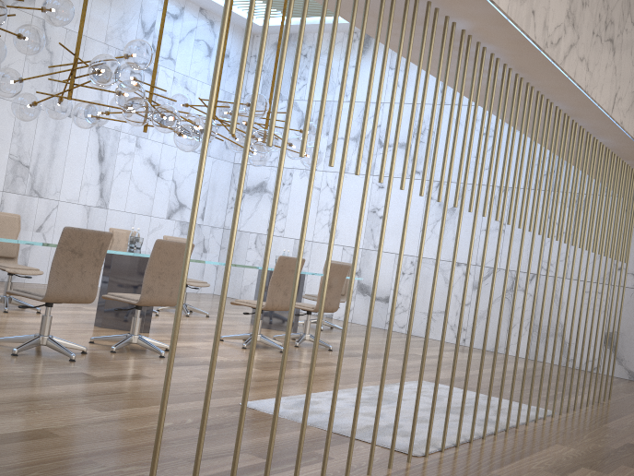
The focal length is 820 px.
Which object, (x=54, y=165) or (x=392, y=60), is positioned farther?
(x=392, y=60)

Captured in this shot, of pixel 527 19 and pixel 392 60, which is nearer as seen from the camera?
pixel 527 19

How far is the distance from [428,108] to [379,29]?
32.2 ft

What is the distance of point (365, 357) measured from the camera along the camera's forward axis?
4053 mm

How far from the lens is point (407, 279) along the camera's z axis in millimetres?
13334

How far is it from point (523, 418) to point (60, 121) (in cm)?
809

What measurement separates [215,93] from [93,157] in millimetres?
10111

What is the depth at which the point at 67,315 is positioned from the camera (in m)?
8.72

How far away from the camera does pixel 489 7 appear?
170 inches

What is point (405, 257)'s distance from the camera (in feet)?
43.9

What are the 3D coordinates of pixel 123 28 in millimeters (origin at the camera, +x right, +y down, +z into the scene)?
(-3050, -3295, 12616)

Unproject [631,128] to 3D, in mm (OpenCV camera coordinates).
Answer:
(2731, -952, 7194)

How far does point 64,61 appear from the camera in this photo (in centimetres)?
1173

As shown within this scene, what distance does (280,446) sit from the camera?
14.9ft

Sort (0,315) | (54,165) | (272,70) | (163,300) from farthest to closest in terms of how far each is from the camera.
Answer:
1. (272,70)
2. (54,165)
3. (0,315)
4. (163,300)

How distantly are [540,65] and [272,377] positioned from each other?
3.27m

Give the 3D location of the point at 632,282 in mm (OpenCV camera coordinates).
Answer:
(4371, 614, 11570)

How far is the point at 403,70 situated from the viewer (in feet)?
45.0

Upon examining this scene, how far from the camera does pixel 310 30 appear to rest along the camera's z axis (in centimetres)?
1462

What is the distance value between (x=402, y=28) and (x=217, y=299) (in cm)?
1074

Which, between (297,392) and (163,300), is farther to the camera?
(163,300)

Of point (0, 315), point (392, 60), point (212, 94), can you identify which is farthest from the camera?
point (392, 60)

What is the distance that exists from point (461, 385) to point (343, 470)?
4.17 metres
